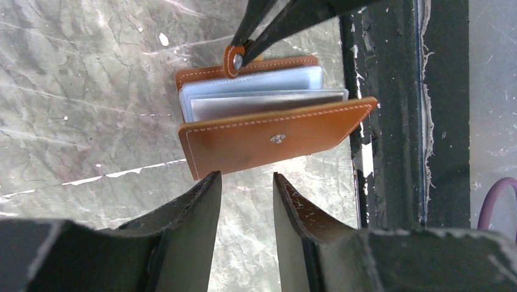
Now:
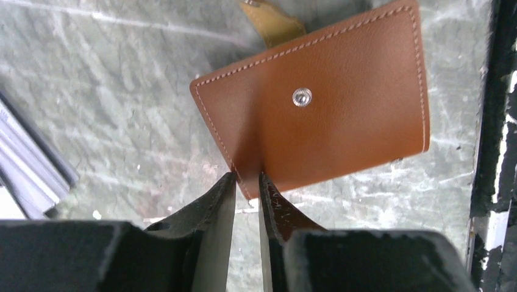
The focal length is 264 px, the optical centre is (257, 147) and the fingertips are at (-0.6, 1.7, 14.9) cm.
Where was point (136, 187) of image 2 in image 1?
[60, 142]
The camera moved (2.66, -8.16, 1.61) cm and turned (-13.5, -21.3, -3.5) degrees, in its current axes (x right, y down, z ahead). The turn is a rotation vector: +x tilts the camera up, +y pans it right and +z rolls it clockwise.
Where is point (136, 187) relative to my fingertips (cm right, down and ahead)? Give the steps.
Same point in image 1: (60, 142)
Lens distortion: small
Without the rotation = (60, 142) rotated by (13.5, 21.3, 3.5) degrees = (183, 76)
Disparity in y = 76 − 187 = -111 px
Pixels from centre = 76 − 147 = -71 px
Depth = (focal length × move down − pixels from centre × move ahead) / disparity = (264 × (-8.16) − (-71) × 1.61) / (-111) = (-2154.24 − (-114.31)) / (-111) = -2039.93 / (-111) = 18.4 cm
Right of the camera = (x − centre x) × depth / focal length = (136 − 257) × 18.4 / 264 = -8.4 cm
Down from the camera = (y − centre y) × depth / focal length = (187 − 147) × 18.4 / 264 = 2.8 cm
Offset = (right, down, depth) − fingertips = (-8.4, 2.8, 18.4) − (-0.6, 1.7, 14.9) = (-7.8, 1.1, 3.5) cm
Between the fingers? no
